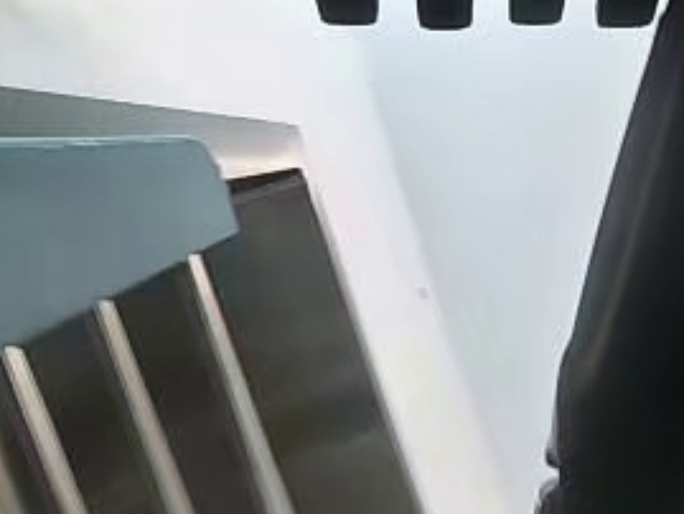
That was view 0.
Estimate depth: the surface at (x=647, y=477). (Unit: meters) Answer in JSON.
{"value_m": 0.061}
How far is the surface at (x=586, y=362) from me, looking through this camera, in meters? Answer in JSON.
{"value_m": 0.065}
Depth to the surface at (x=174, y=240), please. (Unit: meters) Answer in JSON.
{"value_m": 0.173}
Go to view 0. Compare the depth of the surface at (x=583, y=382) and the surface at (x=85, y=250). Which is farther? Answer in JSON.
{"value": "surface at (x=85, y=250)"}
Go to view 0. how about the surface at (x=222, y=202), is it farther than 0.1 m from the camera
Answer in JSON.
{"value": true}
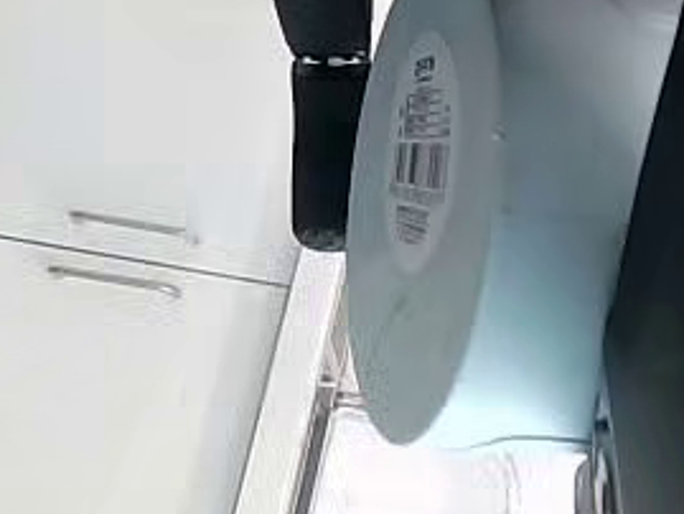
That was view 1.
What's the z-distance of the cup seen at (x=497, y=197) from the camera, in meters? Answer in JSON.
{"value_m": 0.068}
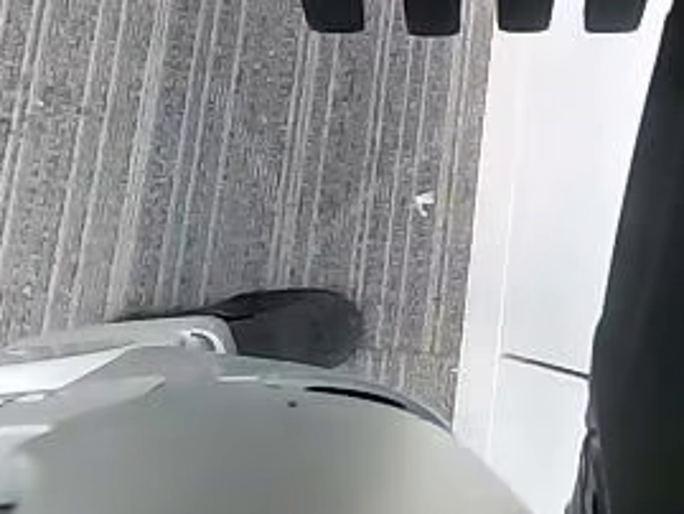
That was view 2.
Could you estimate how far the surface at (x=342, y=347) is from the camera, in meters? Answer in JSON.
{"value_m": 0.658}
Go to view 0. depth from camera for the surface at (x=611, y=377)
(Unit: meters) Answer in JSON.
{"value_m": 0.061}
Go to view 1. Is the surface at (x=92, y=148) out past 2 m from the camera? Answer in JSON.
{"value": false}
